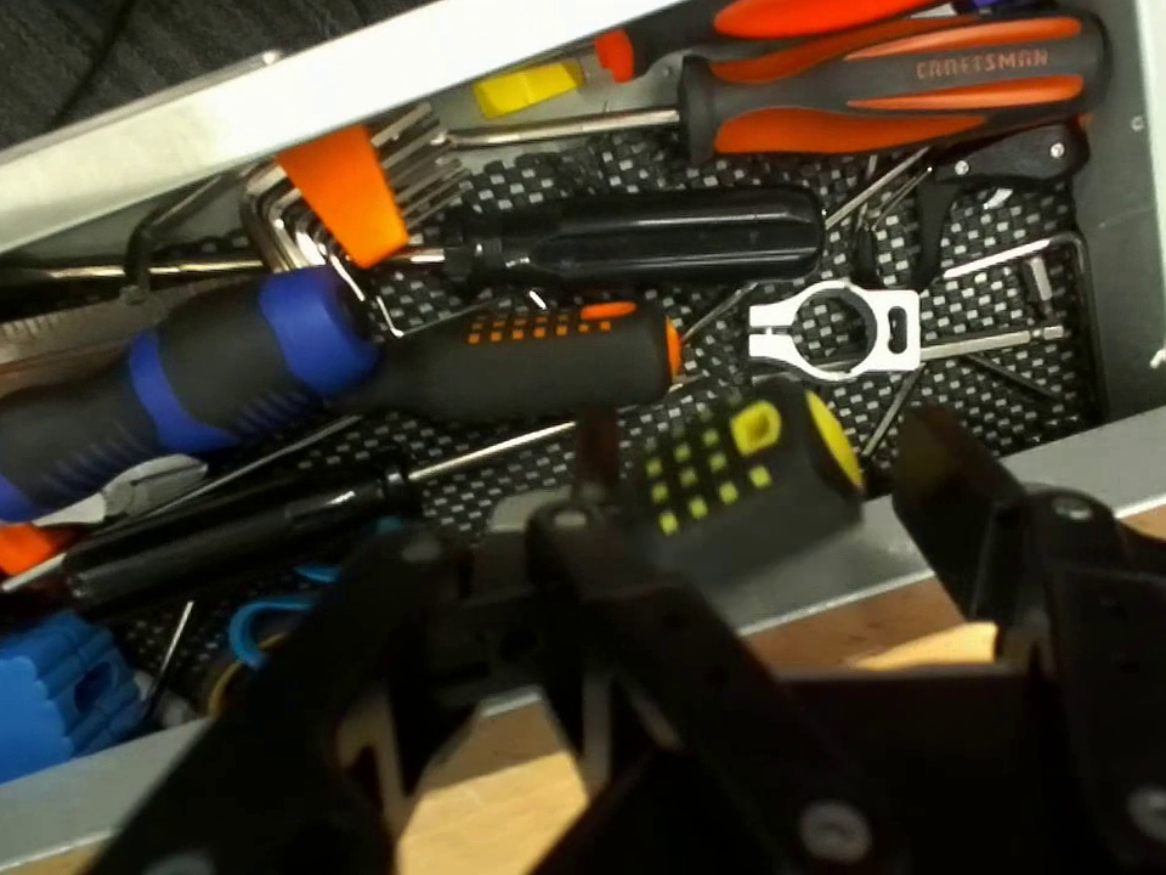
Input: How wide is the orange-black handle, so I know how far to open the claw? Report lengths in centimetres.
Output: Approximately 3.3 centimeters.
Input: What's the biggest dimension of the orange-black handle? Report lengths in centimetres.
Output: I'd guess 10.0 centimeters.
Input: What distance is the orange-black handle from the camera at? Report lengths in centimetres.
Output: The depth is 27.3 centimeters.
